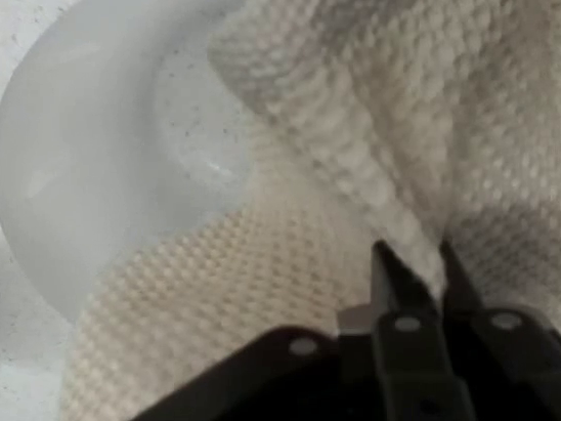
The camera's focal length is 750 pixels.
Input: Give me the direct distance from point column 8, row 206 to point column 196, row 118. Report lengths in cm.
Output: 10.3 cm
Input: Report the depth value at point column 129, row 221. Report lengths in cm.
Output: 37.1 cm
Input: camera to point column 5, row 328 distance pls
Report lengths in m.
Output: 0.449 m
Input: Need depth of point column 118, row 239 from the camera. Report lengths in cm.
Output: 36.8 cm
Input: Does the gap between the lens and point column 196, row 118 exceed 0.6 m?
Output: no
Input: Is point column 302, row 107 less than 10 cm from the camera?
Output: no
